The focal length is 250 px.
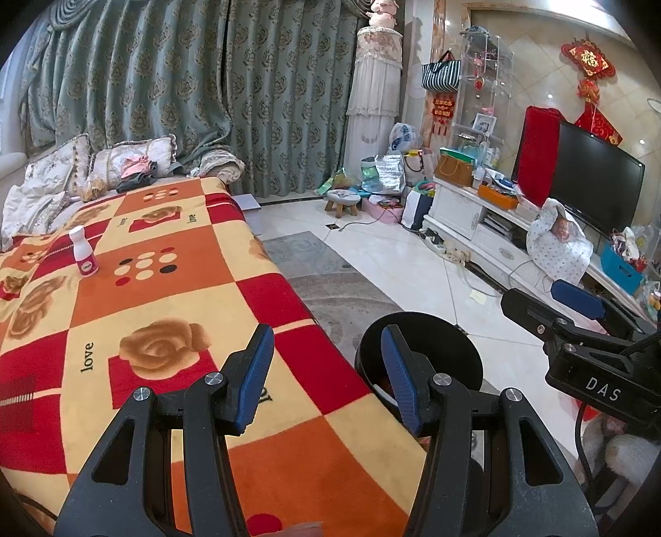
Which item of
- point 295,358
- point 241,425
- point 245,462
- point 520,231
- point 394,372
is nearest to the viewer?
point 241,425

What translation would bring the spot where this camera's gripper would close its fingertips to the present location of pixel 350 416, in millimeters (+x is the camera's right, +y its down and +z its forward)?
(26, 125, 115)

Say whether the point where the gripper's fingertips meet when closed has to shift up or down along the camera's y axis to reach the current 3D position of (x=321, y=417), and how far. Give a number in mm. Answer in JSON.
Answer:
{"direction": "down", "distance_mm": 124}

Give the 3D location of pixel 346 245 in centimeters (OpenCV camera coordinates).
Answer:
(12.0, -15.2, 158.5)

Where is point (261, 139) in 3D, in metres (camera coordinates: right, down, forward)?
(-0.553, -1.102, 1.889)

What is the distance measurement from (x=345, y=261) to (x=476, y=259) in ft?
2.90

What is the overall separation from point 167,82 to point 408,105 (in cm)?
209.3

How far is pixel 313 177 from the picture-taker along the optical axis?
2385 millimetres

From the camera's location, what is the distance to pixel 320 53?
165.9cm

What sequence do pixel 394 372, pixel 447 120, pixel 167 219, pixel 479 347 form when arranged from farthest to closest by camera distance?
pixel 447 120, pixel 479 347, pixel 167 219, pixel 394 372

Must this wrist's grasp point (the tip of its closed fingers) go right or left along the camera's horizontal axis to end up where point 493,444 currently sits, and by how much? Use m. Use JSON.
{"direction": "right", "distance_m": 0.055}

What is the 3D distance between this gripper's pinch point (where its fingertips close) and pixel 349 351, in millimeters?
830

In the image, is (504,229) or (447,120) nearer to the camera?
(504,229)

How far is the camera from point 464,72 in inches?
48.64

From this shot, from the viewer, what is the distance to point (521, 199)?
113.7 centimetres

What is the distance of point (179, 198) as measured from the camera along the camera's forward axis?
74.6cm

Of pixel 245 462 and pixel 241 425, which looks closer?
pixel 241 425

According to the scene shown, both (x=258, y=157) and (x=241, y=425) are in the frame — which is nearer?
(x=241, y=425)

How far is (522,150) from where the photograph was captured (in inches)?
48.25

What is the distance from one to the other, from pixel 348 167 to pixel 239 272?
209.7 centimetres

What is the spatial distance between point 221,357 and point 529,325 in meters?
0.32

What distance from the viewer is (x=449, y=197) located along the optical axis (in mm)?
1561

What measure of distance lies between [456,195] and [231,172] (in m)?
1.41

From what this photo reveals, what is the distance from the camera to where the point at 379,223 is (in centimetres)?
194.6

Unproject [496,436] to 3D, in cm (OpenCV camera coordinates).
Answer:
(5.5, 5.4, 5.5)

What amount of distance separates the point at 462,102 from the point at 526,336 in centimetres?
171.7

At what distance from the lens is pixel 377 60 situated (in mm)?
1628
